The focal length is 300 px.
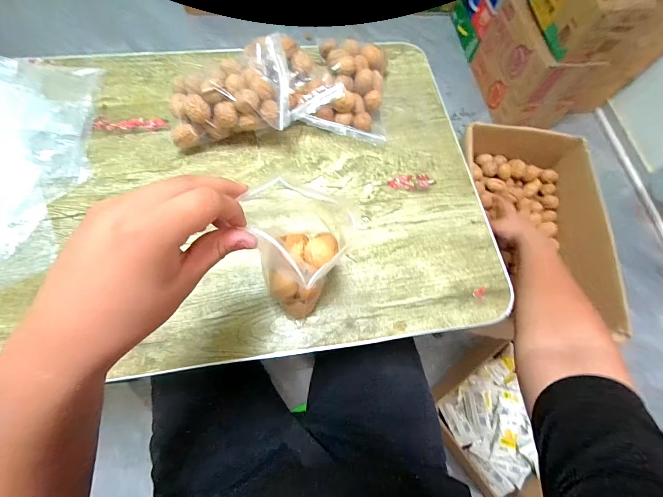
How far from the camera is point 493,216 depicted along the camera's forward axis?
65.2 centimetres

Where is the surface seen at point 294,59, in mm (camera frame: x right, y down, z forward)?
(-57, -289, 451)

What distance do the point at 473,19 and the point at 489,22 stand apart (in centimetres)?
16.5

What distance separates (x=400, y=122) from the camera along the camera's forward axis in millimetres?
503

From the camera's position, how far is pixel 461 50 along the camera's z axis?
5.511 ft

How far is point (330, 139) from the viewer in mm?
484

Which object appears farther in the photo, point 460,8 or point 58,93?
point 460,8

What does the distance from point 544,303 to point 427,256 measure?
0.15 metres

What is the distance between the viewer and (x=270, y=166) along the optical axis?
461 mm

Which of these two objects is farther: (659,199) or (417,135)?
(659,199)

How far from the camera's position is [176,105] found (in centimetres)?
41.6

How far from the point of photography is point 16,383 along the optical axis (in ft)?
0.53

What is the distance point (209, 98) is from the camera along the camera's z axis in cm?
41.0

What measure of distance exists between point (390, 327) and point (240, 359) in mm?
189

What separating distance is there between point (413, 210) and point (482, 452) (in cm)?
83.8

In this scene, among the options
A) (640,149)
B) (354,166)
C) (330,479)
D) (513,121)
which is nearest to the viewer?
(330,479)

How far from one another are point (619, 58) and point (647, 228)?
77.1 centimetres

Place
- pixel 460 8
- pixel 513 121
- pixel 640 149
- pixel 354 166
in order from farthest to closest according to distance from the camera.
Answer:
pixel 460 8 > pixel 640 149 > pixel 513 121 > pixel 354 166

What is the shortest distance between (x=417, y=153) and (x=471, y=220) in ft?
0.45

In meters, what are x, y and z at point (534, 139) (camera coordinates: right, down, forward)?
(0.480, -0.258, 0.696)

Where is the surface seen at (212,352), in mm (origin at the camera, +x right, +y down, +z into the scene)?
(-144, 126, 356)

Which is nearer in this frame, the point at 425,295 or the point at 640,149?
the point at 425,295

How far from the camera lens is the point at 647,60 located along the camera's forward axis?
4.081 ft
